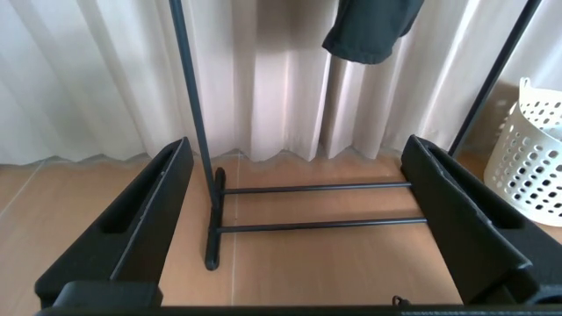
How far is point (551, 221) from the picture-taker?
3.174ft

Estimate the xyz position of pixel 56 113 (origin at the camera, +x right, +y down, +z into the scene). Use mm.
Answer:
(-810, -161, 1046)

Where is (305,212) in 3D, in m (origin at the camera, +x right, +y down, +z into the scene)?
(0.100, 0.201, 1.041)

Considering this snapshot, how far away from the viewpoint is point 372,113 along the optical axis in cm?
110.1

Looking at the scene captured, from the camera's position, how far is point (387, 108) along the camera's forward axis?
1.088m

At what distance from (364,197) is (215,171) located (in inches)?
23.85

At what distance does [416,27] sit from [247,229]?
2.895 ft

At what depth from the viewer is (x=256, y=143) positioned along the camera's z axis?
3.747 ft

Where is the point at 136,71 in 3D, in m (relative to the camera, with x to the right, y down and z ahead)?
(-0.477, -0.291, 0.968)

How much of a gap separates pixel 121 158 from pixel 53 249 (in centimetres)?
41.7

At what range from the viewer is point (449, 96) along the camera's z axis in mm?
1135

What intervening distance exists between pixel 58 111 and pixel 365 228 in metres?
1.184

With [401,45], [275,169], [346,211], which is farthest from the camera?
[275,169]

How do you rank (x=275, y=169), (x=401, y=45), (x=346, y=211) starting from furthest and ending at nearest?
(x=275, y=169)
(x=346, y=211)
(x=401, y=45)

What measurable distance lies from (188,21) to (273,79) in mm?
325

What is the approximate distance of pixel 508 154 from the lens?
98.7 centimetres

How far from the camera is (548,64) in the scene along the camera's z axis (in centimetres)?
101.6

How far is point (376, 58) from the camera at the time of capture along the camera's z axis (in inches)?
17.99

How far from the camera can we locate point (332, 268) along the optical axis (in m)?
0.889

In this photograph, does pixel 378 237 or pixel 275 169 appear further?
pixel 275 169

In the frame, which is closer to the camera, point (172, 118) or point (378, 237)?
point (378, 237)

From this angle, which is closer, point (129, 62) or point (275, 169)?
point (129, 62)

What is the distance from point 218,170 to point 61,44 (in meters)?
0.649
